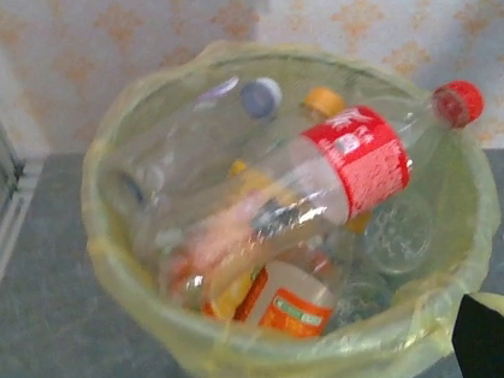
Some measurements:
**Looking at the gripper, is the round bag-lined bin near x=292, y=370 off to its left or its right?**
right

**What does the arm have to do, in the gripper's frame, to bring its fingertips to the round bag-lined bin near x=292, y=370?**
right by 36 mm, down by 126 mm, forward by 89 mm

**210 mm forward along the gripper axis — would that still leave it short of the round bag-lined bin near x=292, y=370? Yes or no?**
no

